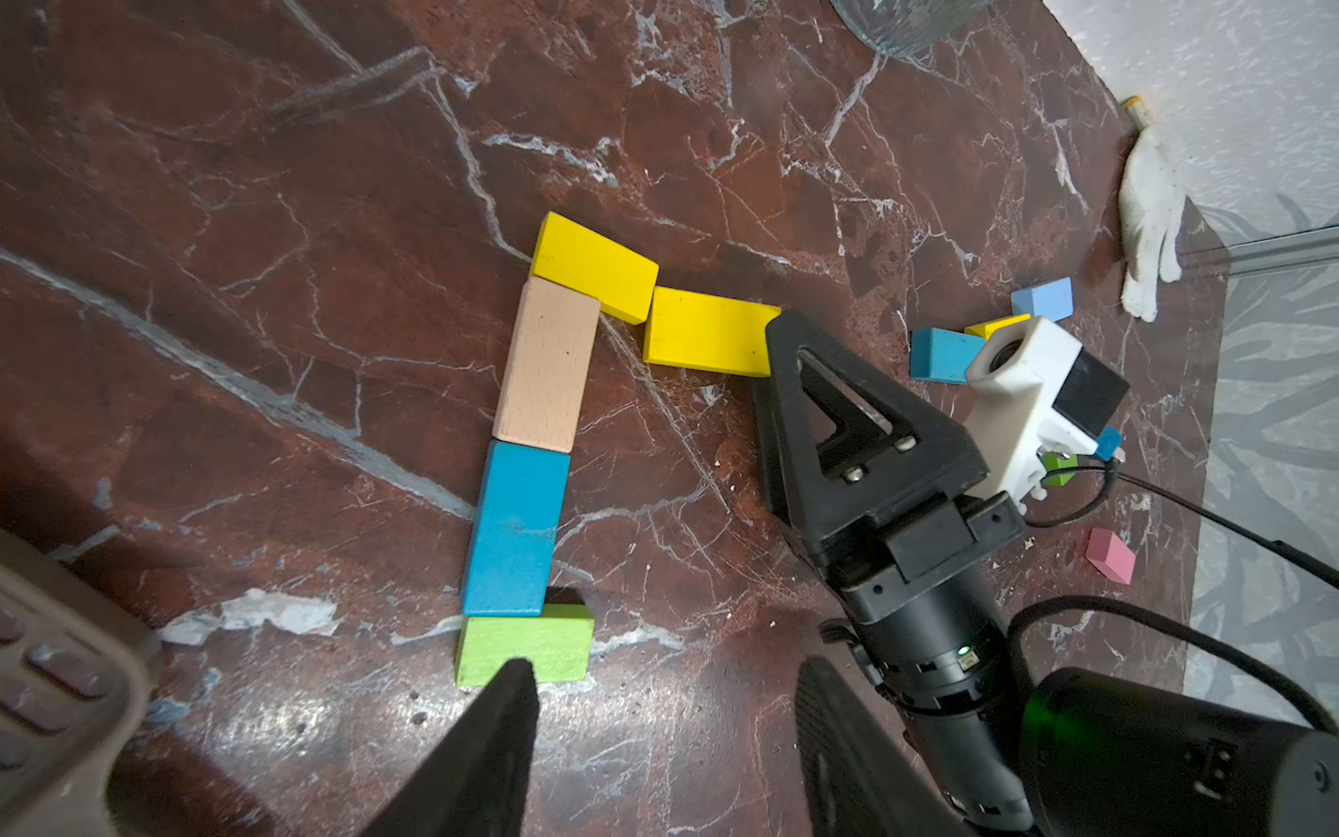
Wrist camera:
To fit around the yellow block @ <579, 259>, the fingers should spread 24 mm.
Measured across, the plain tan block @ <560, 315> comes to 30 mm.
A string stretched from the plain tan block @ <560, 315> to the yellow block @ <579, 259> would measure 23 mm.
